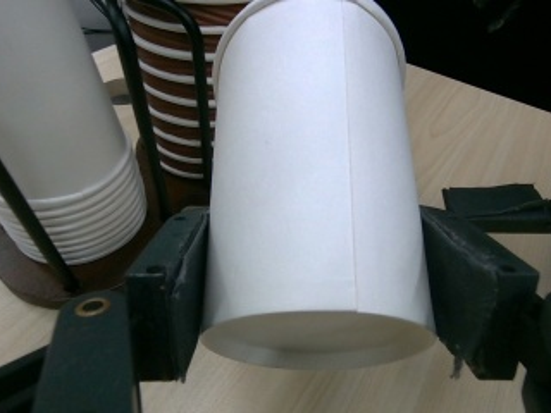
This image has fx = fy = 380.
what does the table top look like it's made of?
it looks like light wood or a wood-effect laminate.
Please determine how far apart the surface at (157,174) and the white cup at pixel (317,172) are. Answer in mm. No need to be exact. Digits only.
150
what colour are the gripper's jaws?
they're a dark, blackish colour.
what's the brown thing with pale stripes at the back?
a stack of cups
